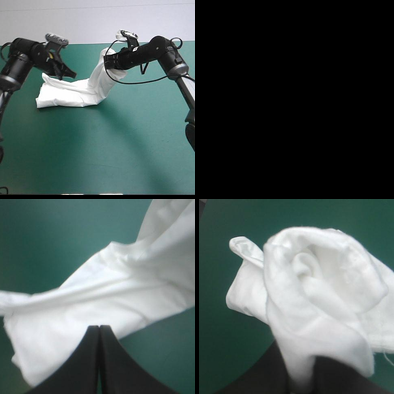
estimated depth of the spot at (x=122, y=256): 321 millimetres.
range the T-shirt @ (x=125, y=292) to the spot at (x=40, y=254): 162 millimetres.
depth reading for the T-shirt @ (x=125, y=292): 312 millimetres.
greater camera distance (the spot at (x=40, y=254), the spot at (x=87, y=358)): The spot at (x=40, y=254).
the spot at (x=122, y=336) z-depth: 315 millimetres.
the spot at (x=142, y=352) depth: 318 millimetres.
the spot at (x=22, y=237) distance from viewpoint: 354 millimetres.
